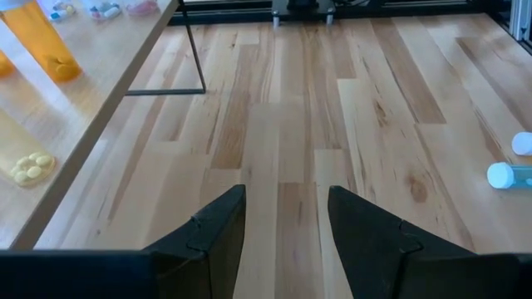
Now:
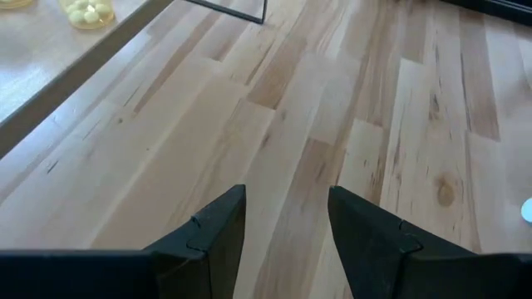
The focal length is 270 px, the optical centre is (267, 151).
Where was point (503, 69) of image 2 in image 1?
[425, 58]
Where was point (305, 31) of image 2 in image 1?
[245, 86]
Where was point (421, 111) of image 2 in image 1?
[370, 121]
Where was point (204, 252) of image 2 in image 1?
on the gripper
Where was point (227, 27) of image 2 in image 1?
[174, 107]
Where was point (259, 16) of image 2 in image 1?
[200, 86]
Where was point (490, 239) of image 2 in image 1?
[472, 218]
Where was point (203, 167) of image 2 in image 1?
hidden
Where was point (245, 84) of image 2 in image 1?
[206, 153]
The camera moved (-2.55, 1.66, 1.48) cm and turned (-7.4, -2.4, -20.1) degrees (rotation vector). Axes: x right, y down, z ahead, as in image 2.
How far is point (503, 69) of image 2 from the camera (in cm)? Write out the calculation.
Match in image 1: (425, 58)
Lens distortion: small
Corrected for the turn = (425, 58) rotated by (7.4, 2.4, 20.1) degrees = (478, 82)
Disparity in x = 478 - 503 = -25 px
Pixels from centre = 478 - 267 = 211 px
Depth = (focal length * move right - pixels from centre * move ahead) / disparity = (270 * (-2.55) - 211 * 1.48) / (-25) = (-688.5 - 312.28) / (-25) = -1000.78 / (-25) = 40.0 cm
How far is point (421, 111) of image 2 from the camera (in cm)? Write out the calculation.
Match in image 1: (370, 121)
Lens distortion: small
Corrected for the turn = (370, 121) rotated by (7.4, 2.4, 20.1) degrees = (395, 126)
Disparity in x = 395 - 421 = -26 px
Pixels from centre = 395 - 267 = 128 px
Depth = (focal length * move right - pixels from centre * move ahead) / disparity = (270 * (-2.55) - 128 * 1.48) / (-26) = (-688.5 - 189.44) / (-26) = -877.94 / (-26) = 33.8 cm
